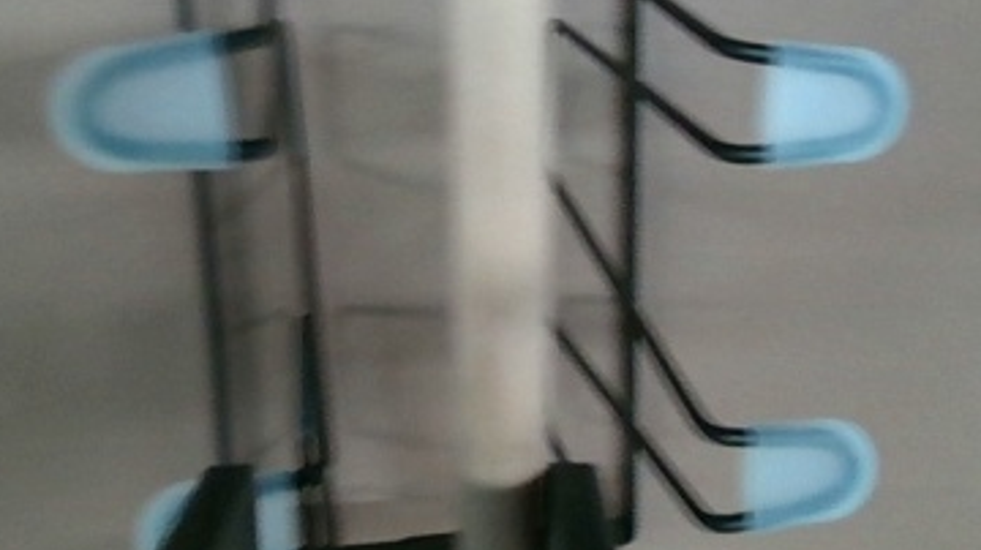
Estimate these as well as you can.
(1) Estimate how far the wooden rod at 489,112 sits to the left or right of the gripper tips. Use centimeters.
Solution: 1.3 centimeters to the right.
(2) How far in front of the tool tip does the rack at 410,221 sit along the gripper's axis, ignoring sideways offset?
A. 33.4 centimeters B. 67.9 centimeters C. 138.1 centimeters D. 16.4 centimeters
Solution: D
